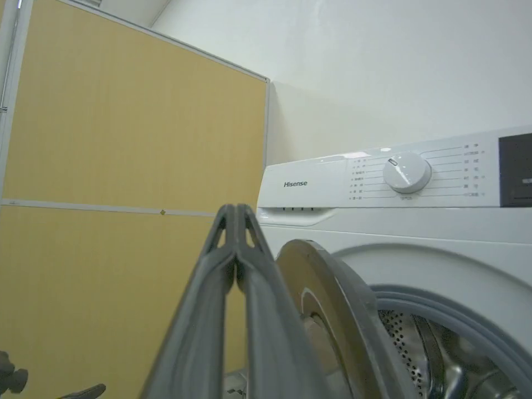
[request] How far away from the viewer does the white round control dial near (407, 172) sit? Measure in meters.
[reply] ~0.35 meters
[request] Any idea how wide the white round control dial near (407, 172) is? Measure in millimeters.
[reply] ~60 millimeters
